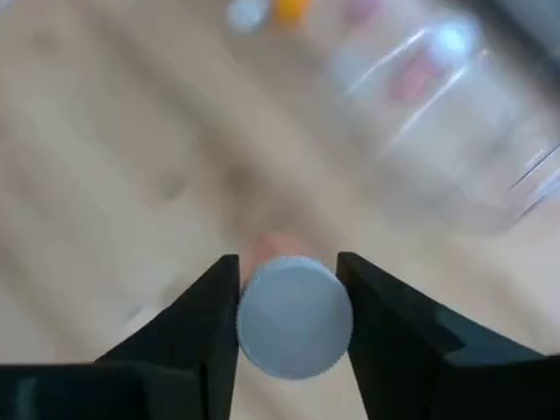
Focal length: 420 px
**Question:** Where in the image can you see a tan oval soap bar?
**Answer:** I can't answer that: there isn't a tan oval soap bar in the photo.

